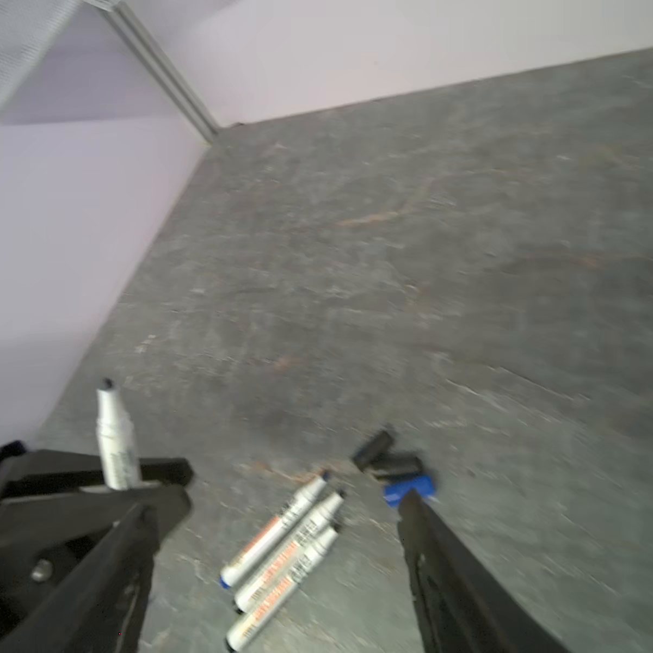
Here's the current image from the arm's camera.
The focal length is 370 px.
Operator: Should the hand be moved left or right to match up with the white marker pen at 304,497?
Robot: Right.
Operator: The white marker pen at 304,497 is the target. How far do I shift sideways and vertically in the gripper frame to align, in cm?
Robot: Right: 2.3 cm and down: 17.7 cm.
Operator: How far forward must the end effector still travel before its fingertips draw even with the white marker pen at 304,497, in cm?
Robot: 14.6 cm.
